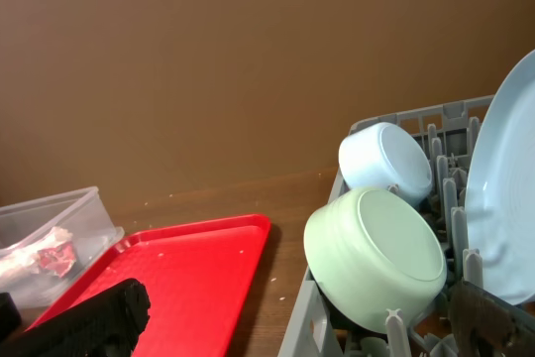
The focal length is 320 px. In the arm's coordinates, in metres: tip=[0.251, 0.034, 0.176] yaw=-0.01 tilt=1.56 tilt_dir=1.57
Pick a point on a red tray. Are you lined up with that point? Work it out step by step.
Red tray: pixel (193, 261)
Where the gripper would land if lowered straight down: below the image
Error right in the image ~ -0.211 m
Error up in the image ~ 0.300 m
Image right, in the arm's axes = (cos(yaw), sin(yaw)) = (cos(-0.01), sin(-0.01)) = (1.000, -0.010)
Image up, in the arm's axes = (-sin(yaw), cos(yaw)) = (0.010, 1.000)
Move = error right * image right + error up * image up = -0.211 * (1.000, -0.010) + 0.300 * (0.010, 1.000) = (-0.208, 0.302) m
Target = tip + move = (0.251, 0.034) + (-0.208, 0.302) = (0.043, 0.336) m
Length of the move = sqrt((-0.208)**2 + 0.302**2) = 0.367 m
Lined up (within 0.02 m)? 0.367 >= 0.02, so no
